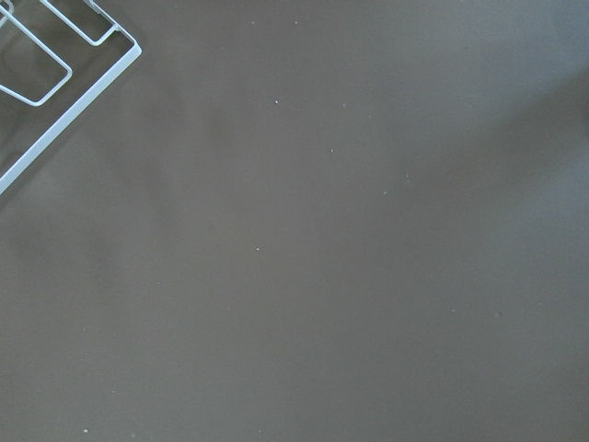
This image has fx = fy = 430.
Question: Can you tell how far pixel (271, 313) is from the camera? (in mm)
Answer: Depth: 365 millimeters.

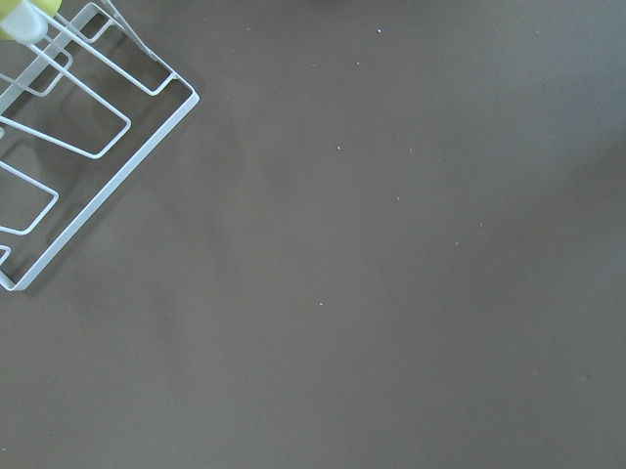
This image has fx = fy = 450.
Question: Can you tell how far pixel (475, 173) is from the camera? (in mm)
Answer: Depth: 379 millimeters.

